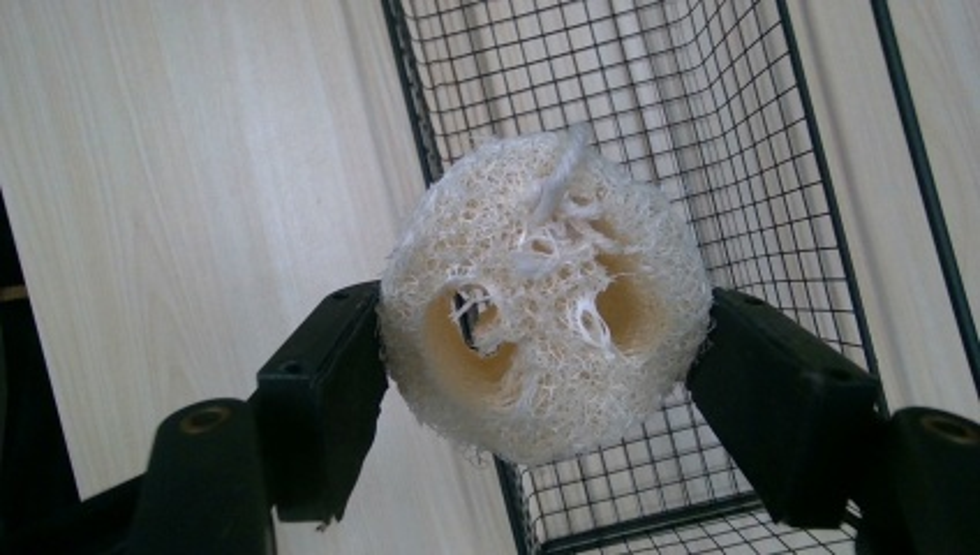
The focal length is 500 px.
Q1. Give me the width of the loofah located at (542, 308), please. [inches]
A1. 1.9 inches, roughly.

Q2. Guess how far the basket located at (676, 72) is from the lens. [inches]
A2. It's roughly 10.4 inches from the lens.

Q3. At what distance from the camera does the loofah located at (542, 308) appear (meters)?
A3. Estimated at 0.075 meters.

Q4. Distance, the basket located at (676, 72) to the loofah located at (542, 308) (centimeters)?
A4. About 23.8 centimeters.

